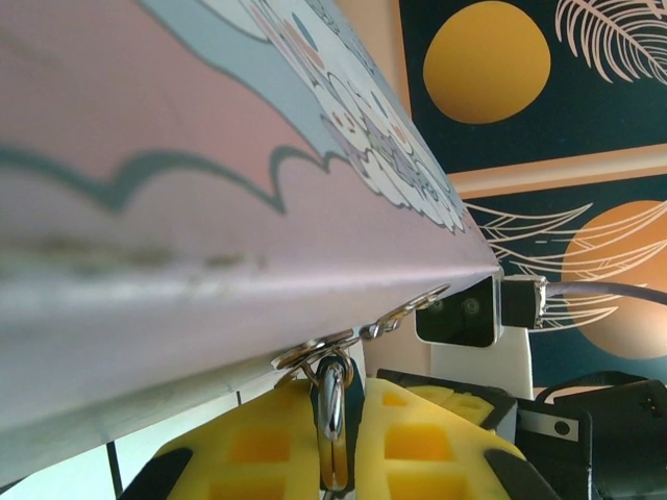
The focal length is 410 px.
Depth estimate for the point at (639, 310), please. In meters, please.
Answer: approx. 0.601m
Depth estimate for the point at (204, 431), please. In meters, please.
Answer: approx. 0.070m
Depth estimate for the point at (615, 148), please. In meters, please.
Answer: approx. 0.585m
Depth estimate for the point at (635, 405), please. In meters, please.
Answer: approx. 0.226m
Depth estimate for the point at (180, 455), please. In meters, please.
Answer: approx. 0.062m
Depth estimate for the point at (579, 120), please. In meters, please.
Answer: approx. 0.593m
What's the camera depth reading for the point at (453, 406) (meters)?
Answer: approx. 0.166m
